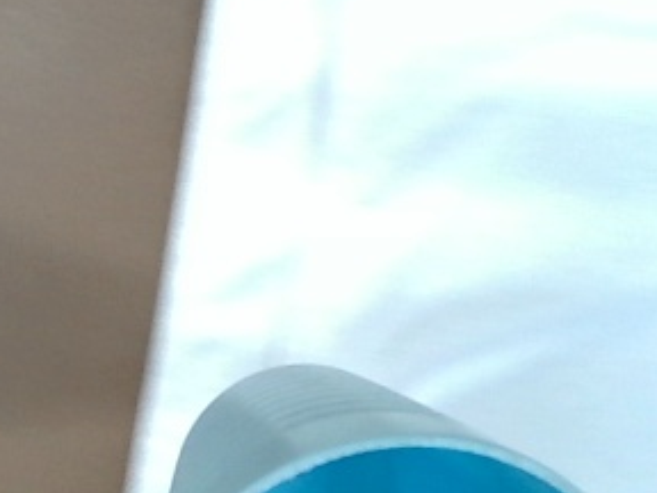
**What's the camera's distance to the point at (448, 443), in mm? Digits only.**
150

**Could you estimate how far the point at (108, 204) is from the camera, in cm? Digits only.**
28.7

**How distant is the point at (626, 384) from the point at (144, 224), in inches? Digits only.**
6.9

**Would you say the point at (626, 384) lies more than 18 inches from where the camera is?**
No.

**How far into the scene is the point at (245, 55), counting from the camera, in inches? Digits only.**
11.2

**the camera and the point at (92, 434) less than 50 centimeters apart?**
Yes.

